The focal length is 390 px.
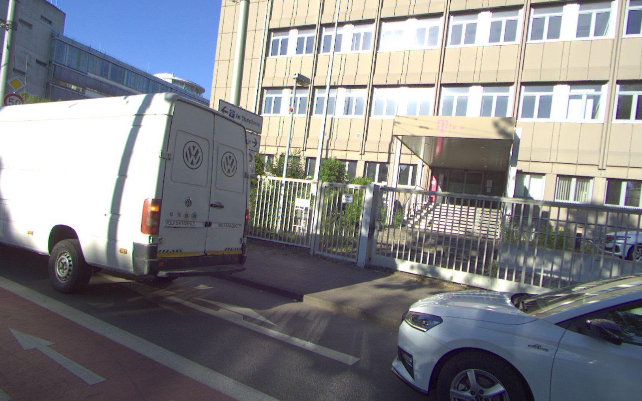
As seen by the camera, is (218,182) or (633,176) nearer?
(218,182)

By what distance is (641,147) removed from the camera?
71.4ft

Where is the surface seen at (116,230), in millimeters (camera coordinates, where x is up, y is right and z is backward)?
(-337, -2406, -4504)

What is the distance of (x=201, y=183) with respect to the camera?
499 cm

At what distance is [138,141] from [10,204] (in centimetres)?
273

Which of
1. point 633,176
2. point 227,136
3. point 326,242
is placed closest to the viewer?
point 227,136

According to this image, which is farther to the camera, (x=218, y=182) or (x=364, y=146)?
(x=364, y=146)

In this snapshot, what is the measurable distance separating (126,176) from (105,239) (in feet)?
2.55

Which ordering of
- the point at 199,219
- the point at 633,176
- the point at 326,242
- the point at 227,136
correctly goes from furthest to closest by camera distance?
1. the point at 633,176
2. the point at 326,242
3. the point at 227,136
4. the point at 199,219

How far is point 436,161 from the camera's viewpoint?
2347 centimetres

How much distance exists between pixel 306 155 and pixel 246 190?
79.6 ft

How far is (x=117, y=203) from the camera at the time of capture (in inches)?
178

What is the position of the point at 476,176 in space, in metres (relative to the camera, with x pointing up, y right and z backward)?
(1.49, 9.94, -25.42)

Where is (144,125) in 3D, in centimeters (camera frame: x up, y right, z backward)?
(86, -211, -459)

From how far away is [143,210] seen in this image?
4.36m

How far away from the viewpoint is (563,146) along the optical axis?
2321cm

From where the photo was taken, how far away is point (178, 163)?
15.3 feet

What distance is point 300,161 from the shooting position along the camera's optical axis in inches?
1021

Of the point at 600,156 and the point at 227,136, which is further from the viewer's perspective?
the point at 600,156

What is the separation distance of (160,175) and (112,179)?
707 millimetres

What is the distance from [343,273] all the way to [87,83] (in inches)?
2743

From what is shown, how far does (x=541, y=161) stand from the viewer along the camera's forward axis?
77.1 ft

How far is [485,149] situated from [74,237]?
16.8 m
